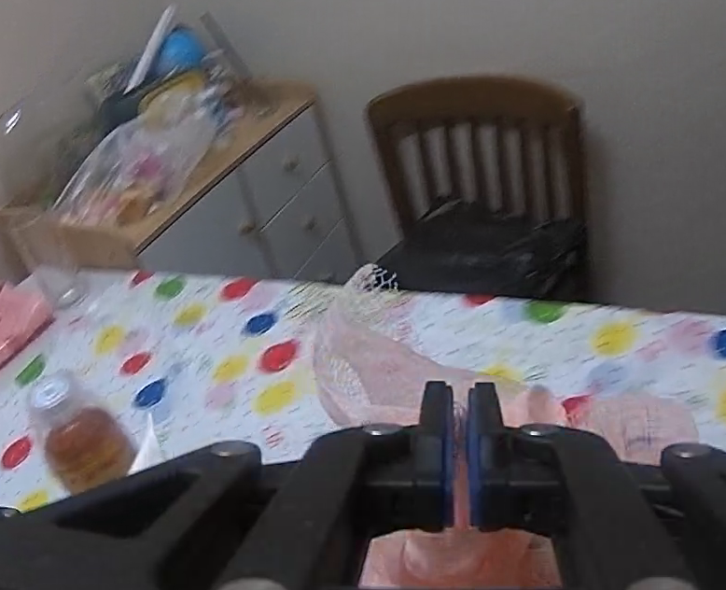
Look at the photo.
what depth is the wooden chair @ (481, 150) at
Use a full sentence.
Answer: The photo places the wooden chair @ (481, 150) at a depth of 4.3 ft.
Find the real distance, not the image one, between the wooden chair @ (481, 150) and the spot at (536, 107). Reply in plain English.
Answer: Straight-line distance, the wooden chair @ (481, 150) to the spot at (536, 107): 0.6 ft.
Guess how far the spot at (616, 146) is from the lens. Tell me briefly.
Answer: The spot at (616, 146) is at a depth of 3.9 ft.
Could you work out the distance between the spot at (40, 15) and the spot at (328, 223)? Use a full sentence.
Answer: The direct distance between the spot at (40, 15) and the spot at (328, 223) works out to 2.4 ft.
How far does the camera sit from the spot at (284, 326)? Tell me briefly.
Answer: The depth of the spot at (284, 326) is 2.5 ft.
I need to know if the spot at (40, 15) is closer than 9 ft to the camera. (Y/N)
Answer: Y.
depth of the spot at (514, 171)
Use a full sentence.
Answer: From the viewpoint of this photo, the spot at (514, 171) is 4.2 ft away.
